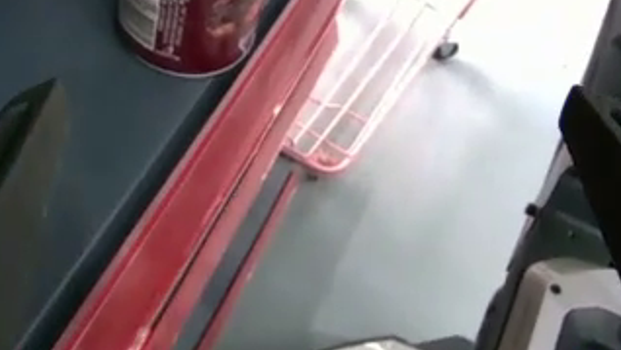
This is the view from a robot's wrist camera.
### What is the depth value of the surface at x=368, y=218?
4.5 ft

### Check whether the surface at x=30, y=4 lies at a greater depth than the surface at x=370, y=280. Reply YES or NO.
NO

### Any idea how far the surface at x=303, y=145 is from the surface at x=370, y=280?
1.0 ft

### Which is the more faraway one, the surface at x=303, y=145 or the surface at x=454, y=96?
the surface at x=454, y=96

### Depth to the surface at x=422, y=155, please.
4.9 ft

### Can you tell how far the surface at x=323, y=141 is from the camera?
4.5 ft

